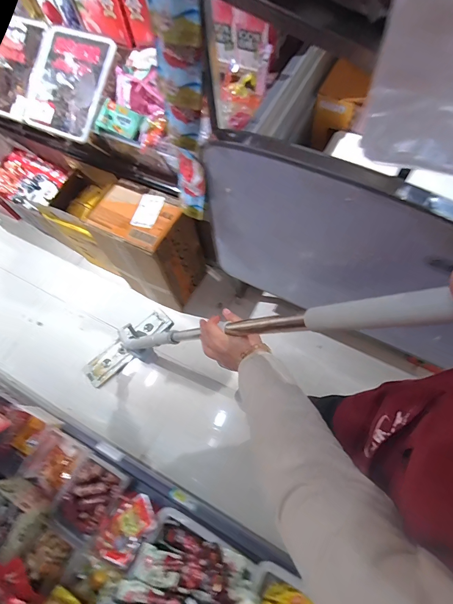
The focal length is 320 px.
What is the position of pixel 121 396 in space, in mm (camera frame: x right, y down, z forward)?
(-424, 383, 1305)

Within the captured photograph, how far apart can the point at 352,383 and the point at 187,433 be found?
681 millimetres

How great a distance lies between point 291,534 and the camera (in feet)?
0.987

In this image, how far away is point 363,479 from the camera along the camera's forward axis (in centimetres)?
32.1

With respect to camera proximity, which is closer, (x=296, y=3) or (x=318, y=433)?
(x=318, y=433)

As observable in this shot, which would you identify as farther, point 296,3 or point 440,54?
point 296,3

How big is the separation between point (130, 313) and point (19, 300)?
19.89 inches

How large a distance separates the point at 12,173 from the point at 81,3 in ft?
2.250

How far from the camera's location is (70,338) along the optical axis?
138.6 cm

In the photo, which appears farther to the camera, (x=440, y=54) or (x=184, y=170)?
(x=184, y=170)

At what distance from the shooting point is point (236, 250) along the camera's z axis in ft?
3.312

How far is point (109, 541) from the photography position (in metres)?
0.898

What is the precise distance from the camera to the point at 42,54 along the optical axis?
40.36 inches

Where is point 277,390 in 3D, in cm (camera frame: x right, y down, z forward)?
(6.8, 11.7, 42.6)

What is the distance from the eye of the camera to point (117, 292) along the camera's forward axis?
4.998ft

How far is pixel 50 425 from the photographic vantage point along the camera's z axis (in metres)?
1.056

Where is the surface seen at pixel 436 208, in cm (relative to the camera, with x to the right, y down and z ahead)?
(35.8, -16.0, 55.0)

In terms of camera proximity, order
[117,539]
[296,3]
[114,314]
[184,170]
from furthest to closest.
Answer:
1. [114,314]
2. [117,539]
3. [184,170]
4. [296,3]

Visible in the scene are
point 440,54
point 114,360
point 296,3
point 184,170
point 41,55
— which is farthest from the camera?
point 114,360

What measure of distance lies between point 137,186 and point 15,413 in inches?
34.04

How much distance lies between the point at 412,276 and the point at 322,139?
62.3 centimetres

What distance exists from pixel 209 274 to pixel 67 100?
824mm

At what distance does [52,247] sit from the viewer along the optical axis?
1634mm
